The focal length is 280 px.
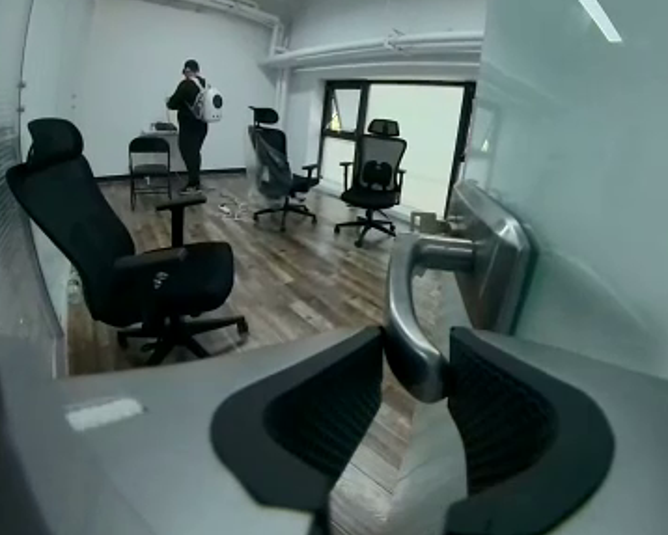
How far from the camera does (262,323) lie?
1.64 m

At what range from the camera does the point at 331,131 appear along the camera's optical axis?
13.229 ft

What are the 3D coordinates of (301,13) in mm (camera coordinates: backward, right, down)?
(-3373, -773, -3807)

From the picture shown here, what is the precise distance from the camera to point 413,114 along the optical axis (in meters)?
2.94

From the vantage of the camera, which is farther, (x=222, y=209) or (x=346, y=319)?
(x=222, y=209)

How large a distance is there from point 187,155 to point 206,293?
2974 mm

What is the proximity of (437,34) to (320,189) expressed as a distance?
8.806 feet

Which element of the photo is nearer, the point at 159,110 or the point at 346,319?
the point at 346,319

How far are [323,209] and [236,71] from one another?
8.710ft

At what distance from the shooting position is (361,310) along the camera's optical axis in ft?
5.75

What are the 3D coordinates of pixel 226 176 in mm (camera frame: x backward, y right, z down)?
(-4338, -1722, -1339)

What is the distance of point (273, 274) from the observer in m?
2.07

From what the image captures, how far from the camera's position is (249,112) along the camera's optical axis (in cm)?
412.3

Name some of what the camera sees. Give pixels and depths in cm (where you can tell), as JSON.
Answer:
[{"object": "lever", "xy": [407, 321]}, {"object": "person", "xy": [193, 120], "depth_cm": 311.6}]

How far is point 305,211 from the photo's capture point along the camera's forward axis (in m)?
2.98

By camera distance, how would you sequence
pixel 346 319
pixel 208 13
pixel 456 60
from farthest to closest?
1. pixel 208 13
2. pixel 456 60
3. pixel 346 319

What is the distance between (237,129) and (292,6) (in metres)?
2.19

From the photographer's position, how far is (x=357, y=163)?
266.6 cm
